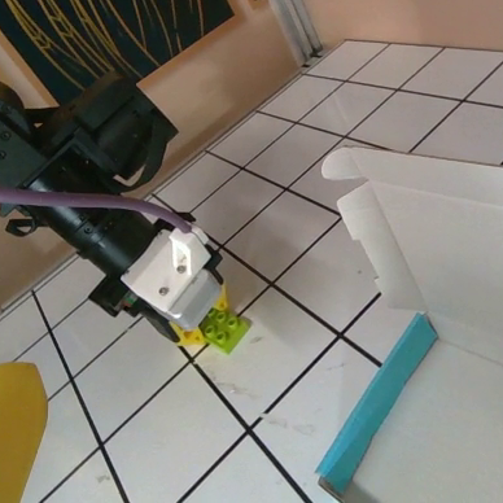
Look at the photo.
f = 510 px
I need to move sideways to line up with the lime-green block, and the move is 5.3 centimeters to the left.
